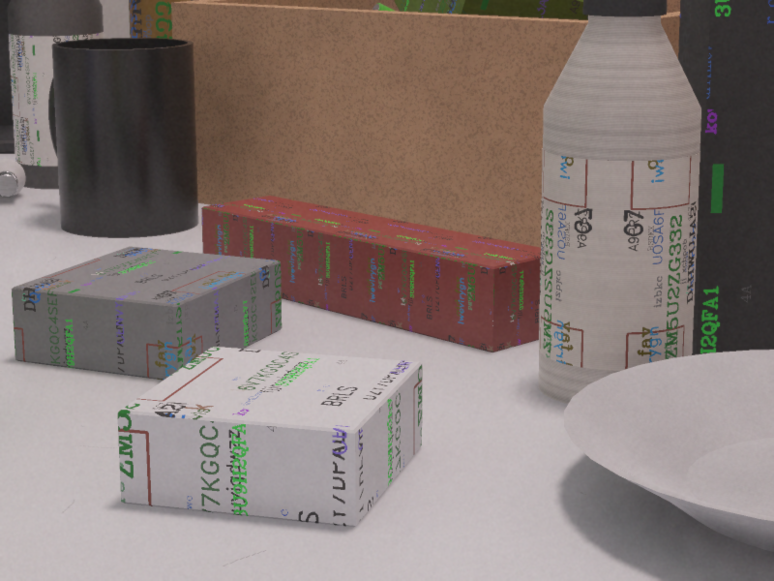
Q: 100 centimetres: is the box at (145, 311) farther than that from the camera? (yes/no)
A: No.
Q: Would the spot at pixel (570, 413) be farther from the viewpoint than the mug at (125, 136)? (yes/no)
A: No.
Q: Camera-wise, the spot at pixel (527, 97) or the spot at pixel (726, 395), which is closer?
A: The spot at pixel (726, 395).
